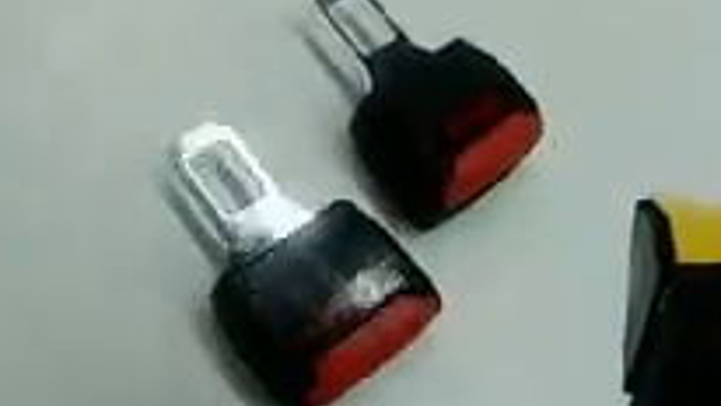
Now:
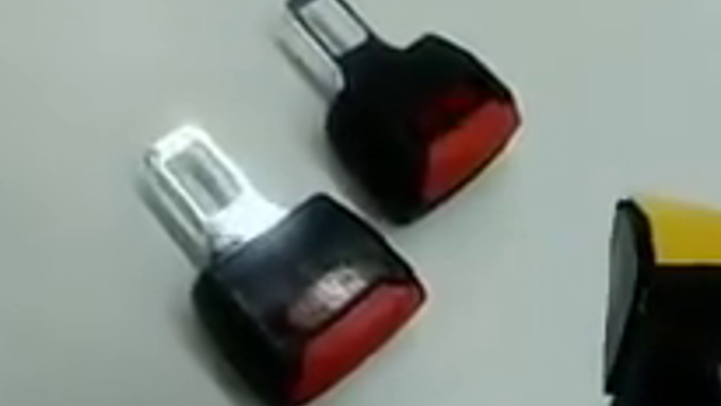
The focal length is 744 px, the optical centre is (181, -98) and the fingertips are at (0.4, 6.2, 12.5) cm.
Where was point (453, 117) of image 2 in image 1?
[479, 126]
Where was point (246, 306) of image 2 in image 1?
[265, 309]
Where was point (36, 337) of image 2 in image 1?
[49, 338]
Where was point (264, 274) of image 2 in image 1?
[286, 277]
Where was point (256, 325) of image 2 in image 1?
[274, 328]
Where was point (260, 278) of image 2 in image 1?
[282, 281]
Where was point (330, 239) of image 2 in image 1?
[354, 244]
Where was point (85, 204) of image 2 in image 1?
[102, 201]
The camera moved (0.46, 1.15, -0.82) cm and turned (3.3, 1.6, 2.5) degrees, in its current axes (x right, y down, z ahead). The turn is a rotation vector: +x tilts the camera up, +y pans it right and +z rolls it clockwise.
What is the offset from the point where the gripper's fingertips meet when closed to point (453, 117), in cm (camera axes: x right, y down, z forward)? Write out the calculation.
In image 1: (479, 126)
Lens distortion: too large to triangulate
Estimated depth ≈ 22.4 cm
Right of the camera ≈ 8.9 cm
Down from the camera ≈ 7.0 cm
Offset = (right, down, depth) - fingertips = (8.9, 7.0, 22.4) - (0.4, 6.2, 12.5) = (8.5, 0.8, 9.9) cm
Between the fingers? no
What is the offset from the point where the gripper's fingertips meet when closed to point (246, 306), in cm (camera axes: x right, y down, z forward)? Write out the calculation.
In image 1: (265, 309)
Lens distortion: too large to triangulate
Estimated depth ≈ 18.1 cm
Right of the camera ≈ 1.8 cm
Down from the camera ≈ 11.0 cm
Offset = (right, down, depth) - fingertips = (1.8, 11.0, 18.1) - (0.4, 6.2, 12.5) = (1.4, 4.8, 5.6) cm
Between the fingers? no
